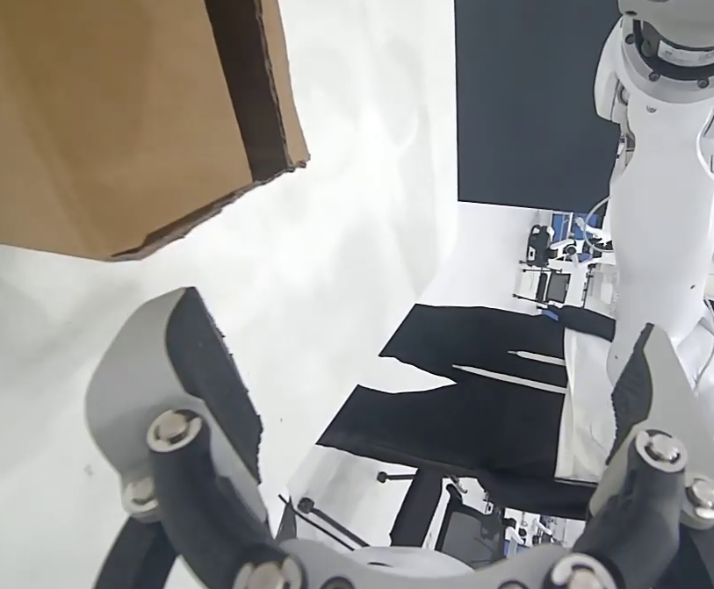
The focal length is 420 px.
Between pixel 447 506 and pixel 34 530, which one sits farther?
pixel 447 506

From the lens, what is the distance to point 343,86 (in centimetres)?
31.0

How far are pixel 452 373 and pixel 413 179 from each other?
1.760ft

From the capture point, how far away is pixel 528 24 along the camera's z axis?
2.828ft

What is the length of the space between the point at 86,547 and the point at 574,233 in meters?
7.344

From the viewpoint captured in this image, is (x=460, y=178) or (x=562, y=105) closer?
(x=562, y=105)

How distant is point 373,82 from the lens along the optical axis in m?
0.343

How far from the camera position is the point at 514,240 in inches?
203.21

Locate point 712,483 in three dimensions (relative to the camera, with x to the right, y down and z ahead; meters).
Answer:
(0.067, 0.036, 0.068)

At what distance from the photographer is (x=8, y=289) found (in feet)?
0.518

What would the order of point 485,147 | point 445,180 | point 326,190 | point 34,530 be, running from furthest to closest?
point 485,147 → point 445,180 → point 326,190 → point 34,530

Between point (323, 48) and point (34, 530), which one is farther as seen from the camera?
point (323, 48)

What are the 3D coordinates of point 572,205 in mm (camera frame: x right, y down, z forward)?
(553, -232, 1020)

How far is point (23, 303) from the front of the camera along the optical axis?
0.532 ft

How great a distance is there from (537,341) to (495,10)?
725 millimetres

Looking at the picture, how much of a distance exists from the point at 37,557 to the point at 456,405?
2.361 ft

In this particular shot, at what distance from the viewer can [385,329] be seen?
0.433m

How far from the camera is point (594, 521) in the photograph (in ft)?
0.222

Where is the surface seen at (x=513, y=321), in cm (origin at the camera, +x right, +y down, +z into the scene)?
(32.9, 5.7, 85.2)

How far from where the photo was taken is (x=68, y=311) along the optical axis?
176mm

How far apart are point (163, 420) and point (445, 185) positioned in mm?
492

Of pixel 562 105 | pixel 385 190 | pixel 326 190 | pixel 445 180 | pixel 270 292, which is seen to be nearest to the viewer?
pixel 270 292

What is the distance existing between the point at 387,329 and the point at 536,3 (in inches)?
33.06
